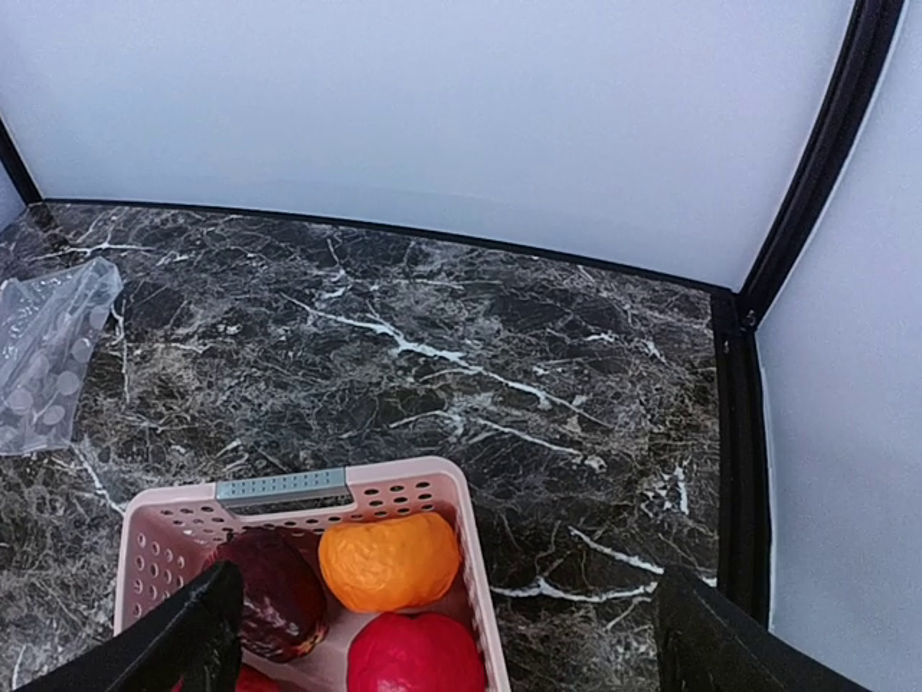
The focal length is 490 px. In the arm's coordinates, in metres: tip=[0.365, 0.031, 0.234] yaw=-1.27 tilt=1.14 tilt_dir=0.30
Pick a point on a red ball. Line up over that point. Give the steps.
Red ball: pixel (424, 652)
Going straight down, the gripper lands at: (455, 652)
Offset right in the picture ≈ -0.016 m
Offset up in the picture ≈ 0.001 m
Picture right, in the arm's axes = (cos(yaw), sin(yaw)) = (cos(-1.27), sin(-1.27)) = (0.296, -0.955)
Picture up, in the arm's axes = (-sin(yaw), cos(yaw)) = (0.955, 0.296)
Move = offset right * picture right + offset up * picture up = -0.016 * (0.296, -0.955) + 0.001 * (0.955, 0.296) = (-0.004, 0.016) m
Target = tip + move = (0.365, 0.031) + (-0.004, 0.016) = (0.361, 0.047) m
Length of the move = sqrt((-0.004)^2 + 0.016^2) = 0.016 m
Lined up before the move (within 0.02 m)? 0.016 < 0.02, so yes
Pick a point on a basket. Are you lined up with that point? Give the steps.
Basket: pixel (175, 525)
Going straight down, the gripper lands at: (455, 652)
Offset right in the picture ≈ -0.180 m
Offset up in the picture ≈ 0.065 m
Picture right, in the arm's axes = (cos(yaw), sin(yaw)) = (cos(-1.27), sin(-1.27)) = (0.296, -0.955)
Picture up, in the arm's axes = (-sin(yaw), cos(yaw)) = (0.955, 0.296)
Move = offset right * picture right + offset up * picture up = -0.180 * (0.296, -0.955) + 0.065 * (0.955, 0.296) = (0.009, 0.191) m
Target = tip + move = (0.365, 0.031) + (0.009, 0.191) = (0.374, 0.222) m
Length of the move = sqrt(0.009^2 + 0.191^2) = 0.191 m
Lined up (within 0.02 m)? 0.191 >= 0.02, so no
